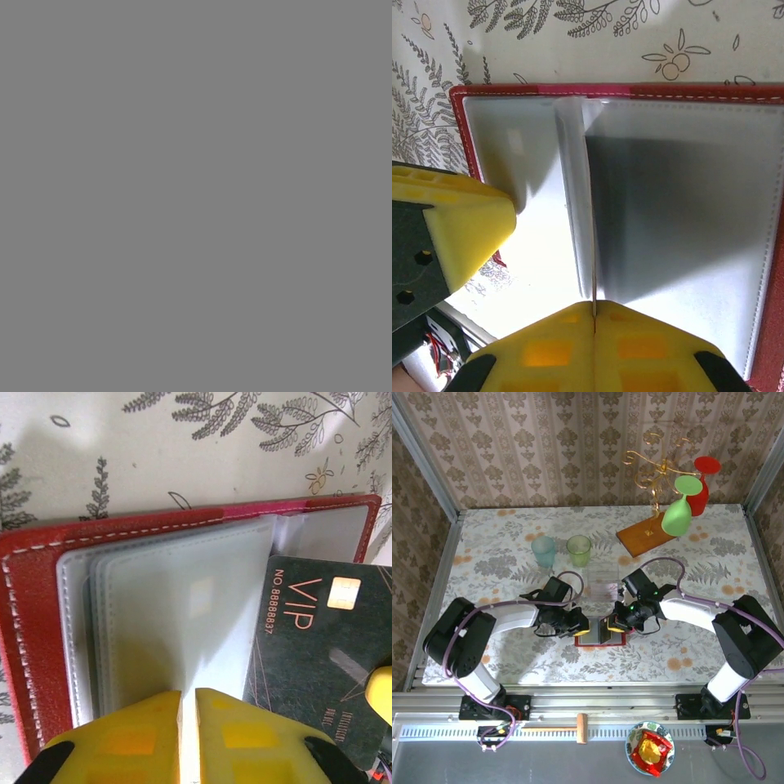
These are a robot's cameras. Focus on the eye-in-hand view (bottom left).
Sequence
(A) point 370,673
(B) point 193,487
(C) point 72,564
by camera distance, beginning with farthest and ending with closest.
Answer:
1. (A) point 370,673
2. (B) point 193,487
3. (C) point 72,564

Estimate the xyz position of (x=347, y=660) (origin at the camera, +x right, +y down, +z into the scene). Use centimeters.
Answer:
(5.4, 2.6, 11.5)

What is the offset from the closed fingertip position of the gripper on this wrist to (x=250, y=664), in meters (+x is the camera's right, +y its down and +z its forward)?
(0.022, -0.006, 0.026)

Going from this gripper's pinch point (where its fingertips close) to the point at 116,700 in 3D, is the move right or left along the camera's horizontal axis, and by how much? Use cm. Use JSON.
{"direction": "left", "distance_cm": 1.8}

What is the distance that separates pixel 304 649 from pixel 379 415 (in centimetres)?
10.0

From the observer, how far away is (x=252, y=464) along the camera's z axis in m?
0.093

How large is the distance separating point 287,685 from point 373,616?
0.130ft

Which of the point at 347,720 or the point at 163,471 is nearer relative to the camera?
the point at 163,471

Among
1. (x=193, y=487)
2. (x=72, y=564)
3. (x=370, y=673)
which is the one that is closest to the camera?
(x=72, y=564)

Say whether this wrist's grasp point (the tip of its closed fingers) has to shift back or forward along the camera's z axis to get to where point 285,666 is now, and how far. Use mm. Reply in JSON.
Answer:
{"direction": "forward", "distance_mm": 25}

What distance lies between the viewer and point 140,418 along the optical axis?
0.066m

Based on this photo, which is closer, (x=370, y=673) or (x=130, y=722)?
(x=130, y=722)

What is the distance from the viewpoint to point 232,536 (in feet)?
0.285

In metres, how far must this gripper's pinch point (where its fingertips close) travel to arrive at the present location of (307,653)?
0.049

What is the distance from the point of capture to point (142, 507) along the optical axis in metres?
0.074

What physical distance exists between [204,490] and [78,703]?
62mm

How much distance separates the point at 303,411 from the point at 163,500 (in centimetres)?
5.7

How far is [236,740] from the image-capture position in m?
0.072

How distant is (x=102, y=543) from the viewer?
66 millimetres

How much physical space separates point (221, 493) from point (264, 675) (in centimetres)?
6.9

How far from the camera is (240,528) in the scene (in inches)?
3.50

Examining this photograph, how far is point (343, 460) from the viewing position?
12.7 centimetres

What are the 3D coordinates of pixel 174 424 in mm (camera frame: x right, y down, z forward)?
(-5, -37, 71)

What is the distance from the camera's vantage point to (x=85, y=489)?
6.3 centimetres

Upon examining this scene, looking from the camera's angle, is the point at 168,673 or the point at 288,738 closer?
the point at 288,738

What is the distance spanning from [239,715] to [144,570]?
0.130 ft

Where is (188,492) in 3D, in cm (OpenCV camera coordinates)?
(-0.2, -2.5, 8.1)
